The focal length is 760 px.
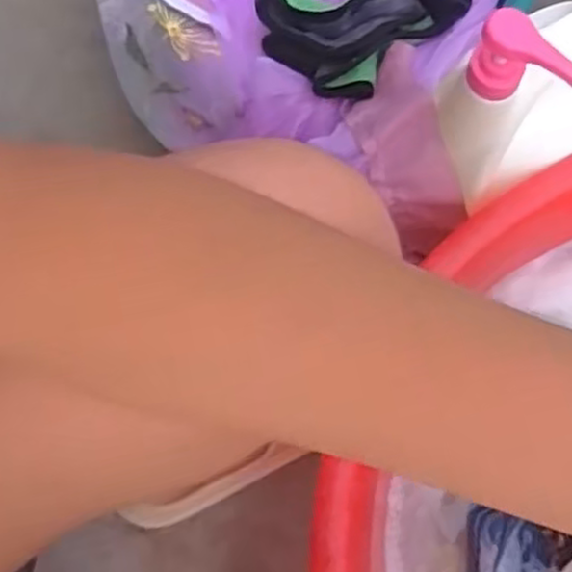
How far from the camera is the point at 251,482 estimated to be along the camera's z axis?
2.207ft

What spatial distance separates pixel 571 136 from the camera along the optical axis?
0.519 meters

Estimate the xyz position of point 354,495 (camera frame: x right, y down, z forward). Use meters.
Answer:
(0.046, 0.133, 0.500)

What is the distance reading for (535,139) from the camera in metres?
0.502

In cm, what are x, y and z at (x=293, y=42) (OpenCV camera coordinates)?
(0.6, -18.7, 57.1)

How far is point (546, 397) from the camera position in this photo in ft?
0.523

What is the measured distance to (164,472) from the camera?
30.2 cm

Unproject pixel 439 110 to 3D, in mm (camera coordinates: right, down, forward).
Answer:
(109, -125, 520)

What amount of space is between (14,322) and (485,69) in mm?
335

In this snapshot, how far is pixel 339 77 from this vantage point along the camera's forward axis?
1.865 ft

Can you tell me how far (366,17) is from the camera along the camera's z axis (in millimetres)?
583

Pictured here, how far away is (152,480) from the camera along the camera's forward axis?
308mm

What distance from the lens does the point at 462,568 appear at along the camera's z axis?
55.6cm
